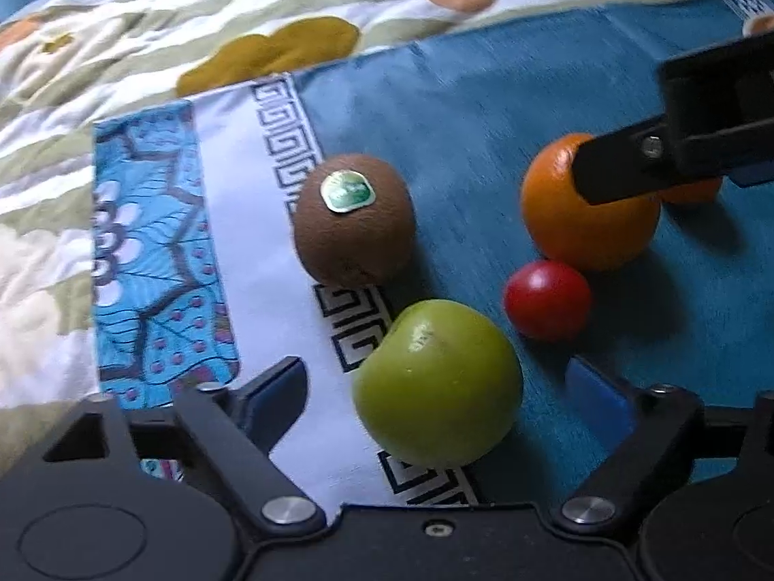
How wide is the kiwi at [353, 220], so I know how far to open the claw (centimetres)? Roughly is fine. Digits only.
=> 5
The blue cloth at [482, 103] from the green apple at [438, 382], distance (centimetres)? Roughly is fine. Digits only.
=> 20
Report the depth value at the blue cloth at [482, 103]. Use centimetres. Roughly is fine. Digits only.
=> 28
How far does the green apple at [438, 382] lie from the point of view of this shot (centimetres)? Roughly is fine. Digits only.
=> 11
